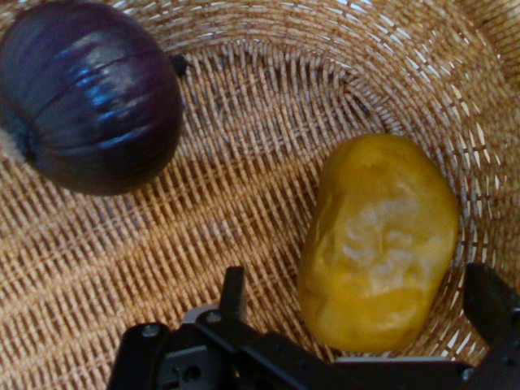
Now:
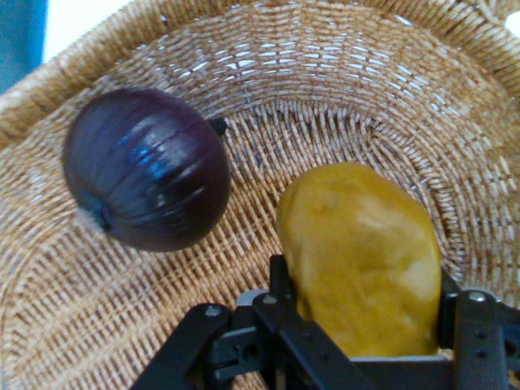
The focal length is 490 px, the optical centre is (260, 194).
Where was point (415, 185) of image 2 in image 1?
hidden
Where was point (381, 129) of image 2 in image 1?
[355, 84]
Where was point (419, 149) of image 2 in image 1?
[393, 110]
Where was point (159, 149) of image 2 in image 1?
[103, 71]
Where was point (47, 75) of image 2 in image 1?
out of view
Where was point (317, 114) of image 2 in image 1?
[288, 60]
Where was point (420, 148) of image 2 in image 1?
[394, 109]
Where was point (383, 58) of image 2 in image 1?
[365, 4]
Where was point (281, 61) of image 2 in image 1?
out of view
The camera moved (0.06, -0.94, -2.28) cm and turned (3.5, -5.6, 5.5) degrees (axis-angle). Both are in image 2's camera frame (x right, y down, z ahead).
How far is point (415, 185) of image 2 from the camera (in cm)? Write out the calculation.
Same point in image 1: hidden, so can't triangulate
Depth by eye ~ 26.2 cm
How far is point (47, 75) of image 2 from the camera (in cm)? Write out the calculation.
Same point in image 1: out of view, so can't triangulate
Depth by eye ~ 20.1 cm
